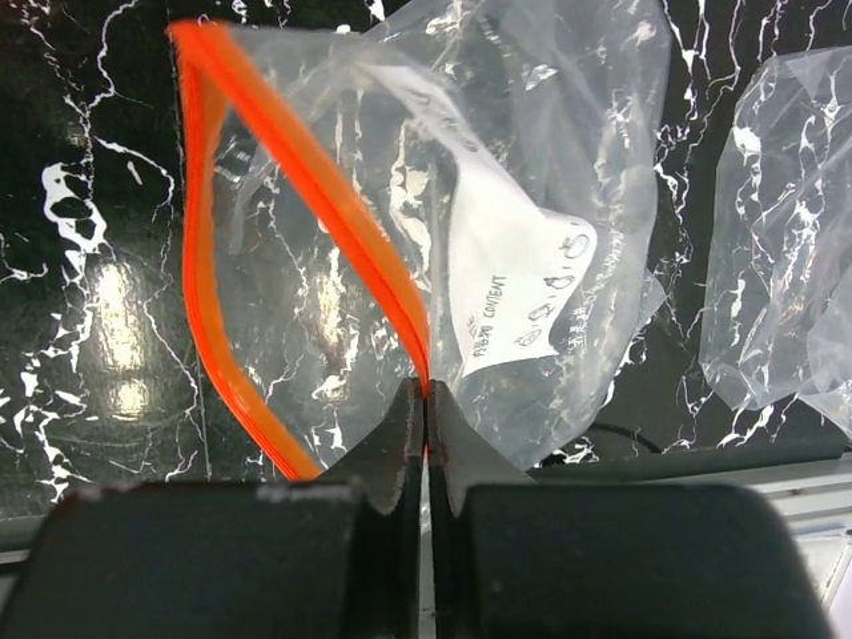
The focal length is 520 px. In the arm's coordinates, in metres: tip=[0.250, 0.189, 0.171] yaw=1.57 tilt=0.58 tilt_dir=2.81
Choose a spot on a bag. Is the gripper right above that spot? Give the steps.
Bag: at (776, 333)
Where the gripper would land: (369, 270)
Gap right in the image ≈ 0.295 m
Gap up in the image ≈ -0.063 m
Image right, in the arm's axes = (cos(yaw), sin(yaw)) = (cos(1.57), sin(1.57)) = (0.001, 1.000)
Image up, in the arm's axes = (-sin(yaw), cos(yaw)) = (-1.000, 0.001)
Move = gap right × image right + gap up × image up = 0.295 × (0.001, 1.000) + (-0.063) × (-1.000, 0.001) = (0.063, 0.295) m
Goal = tip + move = (0.250, 0.189) + (0.063, 0.295) = (0.313, 0.484) m
Length of the move = √(0.063² + 0.295²) = 0.302 m
Lined up (within 0.02 m)? 0.302 ≥ 0.02, so no
